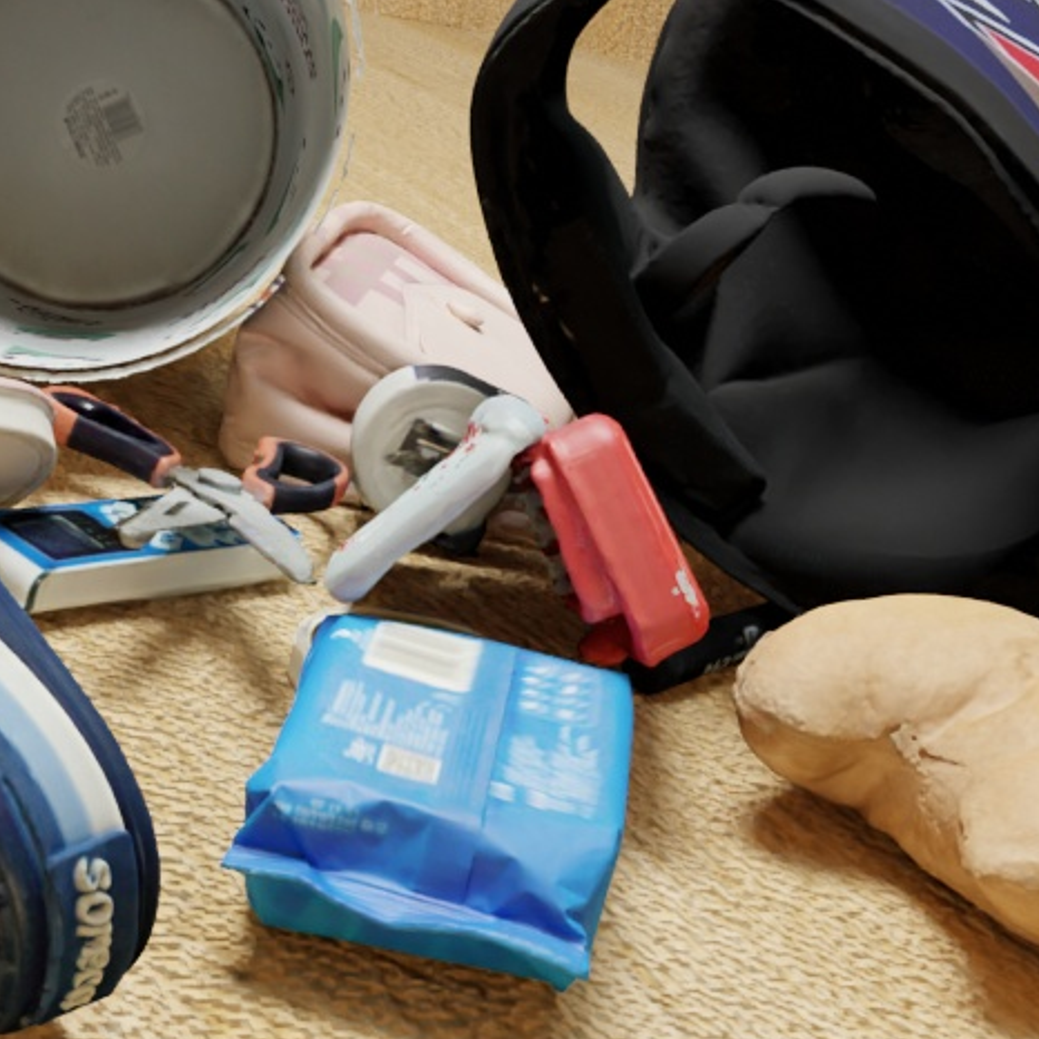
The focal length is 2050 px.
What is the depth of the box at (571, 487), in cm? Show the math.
Edge pixels: (344, 543), (706, 630)
True size: about 12.2 cm
Size in pixels = sqrt((706 - 344)^2 + (630 - 543)^2) = 372 px
Distance = focal length * true size / size in pixels = 2050 * 12.2 / 372 = 67.2 cm
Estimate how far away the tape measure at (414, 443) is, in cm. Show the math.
Edge pixels: (436, 364), (436, 553)
True size: about 7.3 cm
Size in pixels = 553 - 364 = 189 px
Distance = focal length * true size / size in pixels = 2050 * 7.3 / 189 = 79.2 cm
